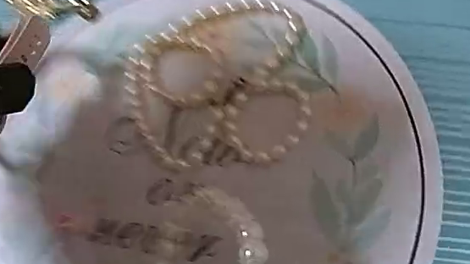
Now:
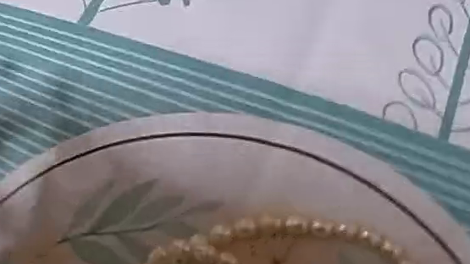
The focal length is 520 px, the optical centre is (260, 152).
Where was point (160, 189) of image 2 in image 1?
[136, 27]
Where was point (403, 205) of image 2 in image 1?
out of view
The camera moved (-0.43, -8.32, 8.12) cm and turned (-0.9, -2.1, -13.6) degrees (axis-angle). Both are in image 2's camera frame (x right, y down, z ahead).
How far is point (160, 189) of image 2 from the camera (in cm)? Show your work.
Match in image 1: (136, 27)
Lens distortion: too large to triangulate
Depth by eye ≈ 14.6 cm
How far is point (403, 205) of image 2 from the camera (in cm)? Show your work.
Match in image 1: out of view, so can't triangulate
Depth by eye ≈ 13.4 cm
